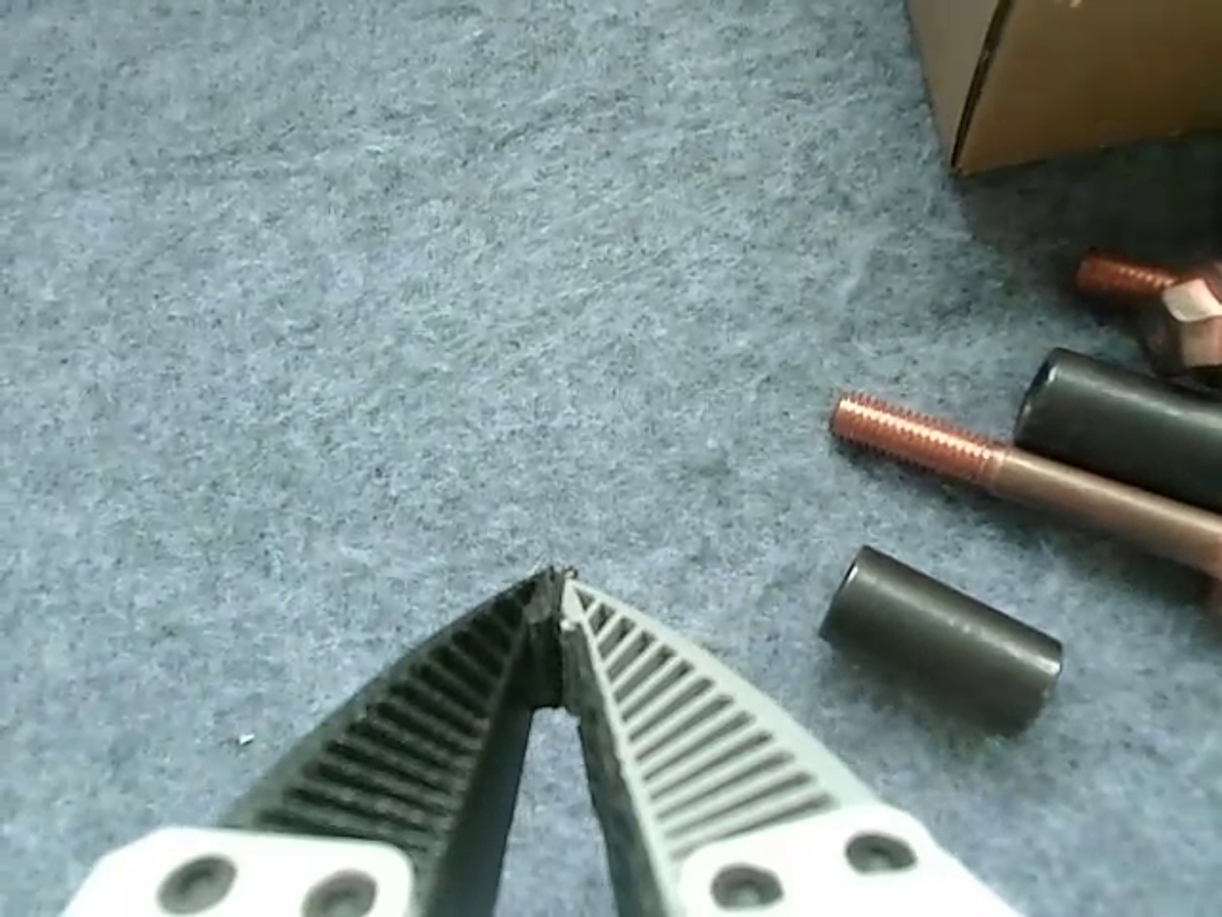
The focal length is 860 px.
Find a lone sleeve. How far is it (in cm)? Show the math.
Position in the image: (942, 637)
Edges: (924, 680), (967, 594)
Size in pixels = √((967 − 924)² + (680 − 594)²) = 96 px
Real size ≈ 1.5 cm
Distance = focal length × real size / size in pixels = 860 × 1.5 / 96 = 13.4 cm
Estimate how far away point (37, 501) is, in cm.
20.0
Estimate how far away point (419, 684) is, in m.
0.101
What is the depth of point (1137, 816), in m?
0.140
